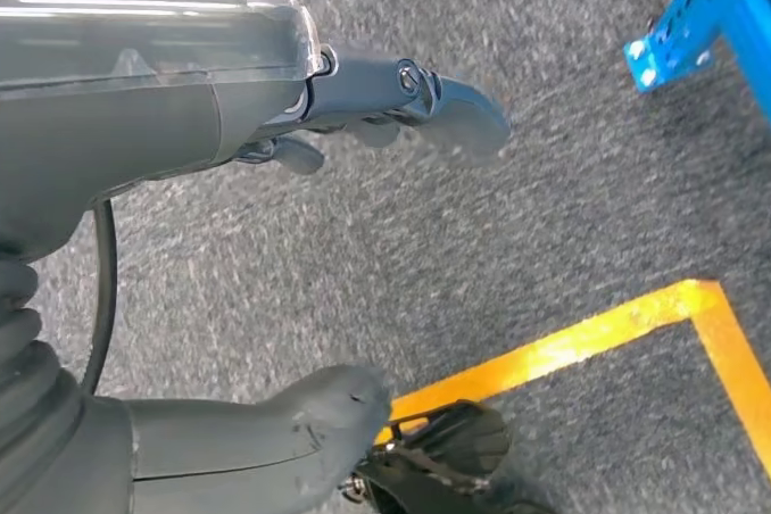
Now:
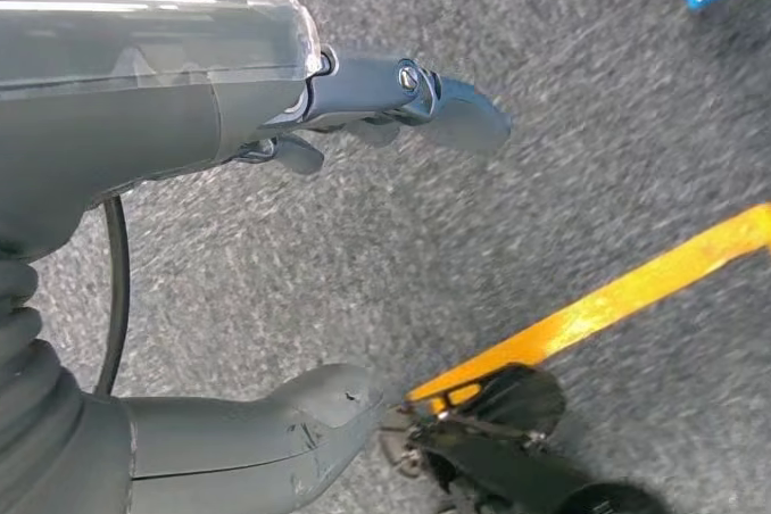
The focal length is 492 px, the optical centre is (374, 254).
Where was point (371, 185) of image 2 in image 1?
[331, 217]
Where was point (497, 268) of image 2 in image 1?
[442, 311]
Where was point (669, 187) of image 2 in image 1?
[608, 252]
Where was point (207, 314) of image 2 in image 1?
[165, 322]
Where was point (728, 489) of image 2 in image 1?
out of view
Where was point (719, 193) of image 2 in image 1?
[653, 264]
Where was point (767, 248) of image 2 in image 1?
[689, 321]
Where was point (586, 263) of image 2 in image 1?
[525, 315]
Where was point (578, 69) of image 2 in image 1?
[535, 130]
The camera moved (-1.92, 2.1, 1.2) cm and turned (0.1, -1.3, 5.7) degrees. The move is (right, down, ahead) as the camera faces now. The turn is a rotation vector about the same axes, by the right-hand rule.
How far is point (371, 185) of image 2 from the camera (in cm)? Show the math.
Match in image 1: (331, 217)
Lens distortion: small
With the camera's turn undone = (331, 217) rotated by (-0.1, 1.3, -5.7) degrees = (339, 222)
Parallax in y = 222 − 185 = 37 px
Pixels from centre = 222 − 254 = -32 px
Depth = (focal length × move down − pixels from centre × move ahead) / parallax = (492 × 2.1 − (-32) × 1.2) / 37 = (1033.2 − (-38.4)) / 37 = 1071.6 / 37 = 29.0 cm
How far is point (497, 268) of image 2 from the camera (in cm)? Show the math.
Match in image 1: (442, 311)
Lens distortion: small
With the camera's turn undone = (442, 311) rotated by (-0.1, 1.3, -5.7) degrees = (459, 304)
Parallax in x = 459 − 497 = -38 px
Pixels from centre = 459 − 374 = 85 px
Depth = (focal length × move right − pixels from centre × move ahead) / parallax = (492 × (-1.92) − 85 × 1.2) / (-38) = (-944.64 − 102) / (-38) = -1046.64 / (-38) = 27.5 cm
